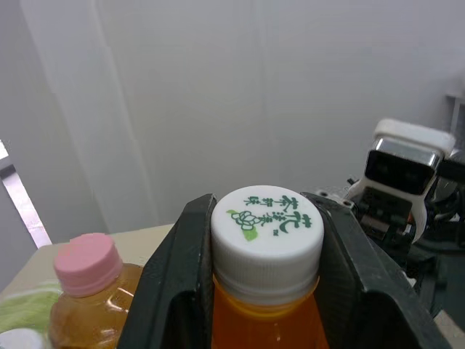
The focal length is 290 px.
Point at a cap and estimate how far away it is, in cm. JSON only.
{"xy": [267, 228], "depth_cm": 7.4}
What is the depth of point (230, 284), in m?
0.074
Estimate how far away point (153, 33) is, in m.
0.836
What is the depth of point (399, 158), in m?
0.171
